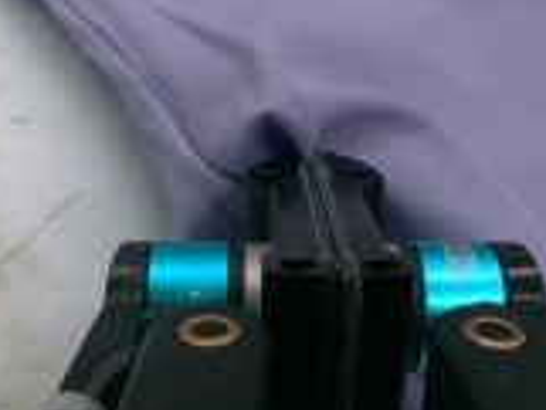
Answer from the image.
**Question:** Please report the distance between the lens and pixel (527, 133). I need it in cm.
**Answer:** about 14.6 centimeters

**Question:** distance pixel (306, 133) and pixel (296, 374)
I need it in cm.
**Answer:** about 4.8 centimeters

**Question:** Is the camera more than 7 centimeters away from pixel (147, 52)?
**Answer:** yes

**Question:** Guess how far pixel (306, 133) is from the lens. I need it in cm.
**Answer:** about 11.7 centimeters

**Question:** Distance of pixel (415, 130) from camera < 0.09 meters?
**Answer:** no

